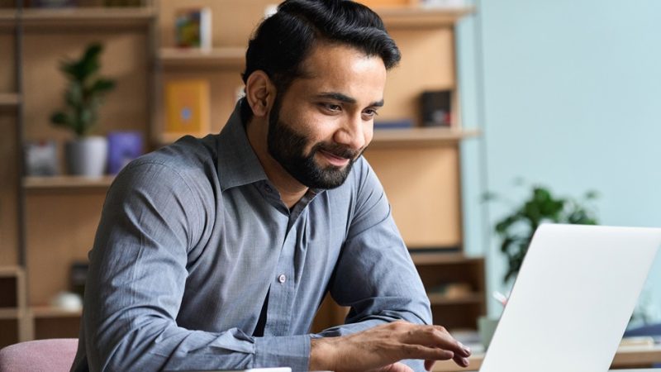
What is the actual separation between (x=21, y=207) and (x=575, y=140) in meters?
2.72

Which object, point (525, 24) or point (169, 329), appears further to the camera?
point (525, 24)

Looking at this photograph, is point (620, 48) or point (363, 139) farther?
point (620, 48)

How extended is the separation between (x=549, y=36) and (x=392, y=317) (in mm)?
3399

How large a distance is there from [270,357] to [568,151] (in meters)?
3.70

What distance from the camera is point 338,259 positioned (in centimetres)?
184

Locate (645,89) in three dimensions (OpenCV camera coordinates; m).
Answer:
(1.56, -0.48, 4.71)

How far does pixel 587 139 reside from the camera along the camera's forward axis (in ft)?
15.6

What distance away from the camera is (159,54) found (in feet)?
14.4

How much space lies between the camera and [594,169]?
4.75 metres

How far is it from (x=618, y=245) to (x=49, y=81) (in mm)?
3747

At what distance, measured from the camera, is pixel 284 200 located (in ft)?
5.67

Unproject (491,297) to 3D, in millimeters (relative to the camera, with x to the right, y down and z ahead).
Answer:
(778, 538, 4617)

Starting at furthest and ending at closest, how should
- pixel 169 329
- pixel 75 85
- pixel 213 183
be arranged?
pixel 75 85 > pixel 213 183 > pixel 169 329

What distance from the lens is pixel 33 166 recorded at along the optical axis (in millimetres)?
4422

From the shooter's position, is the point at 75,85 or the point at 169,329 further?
the point at 75,85

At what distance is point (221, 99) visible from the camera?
181 inches

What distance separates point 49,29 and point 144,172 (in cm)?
334

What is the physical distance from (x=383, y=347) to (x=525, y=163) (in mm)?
3616

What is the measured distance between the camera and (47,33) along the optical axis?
459 cm

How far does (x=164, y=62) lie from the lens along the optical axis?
4543 mm

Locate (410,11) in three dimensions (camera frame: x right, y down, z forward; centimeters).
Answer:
(37, -82, 447)

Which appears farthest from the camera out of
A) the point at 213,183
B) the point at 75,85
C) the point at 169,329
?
the point at 75,85
